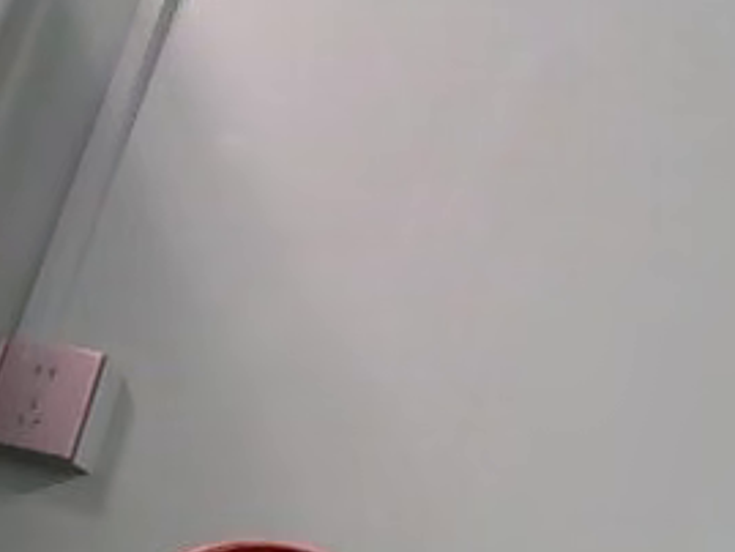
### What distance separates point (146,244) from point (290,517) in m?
0.261

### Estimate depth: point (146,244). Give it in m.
0.870

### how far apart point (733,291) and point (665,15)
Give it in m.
0.231

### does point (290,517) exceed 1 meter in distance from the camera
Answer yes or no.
no

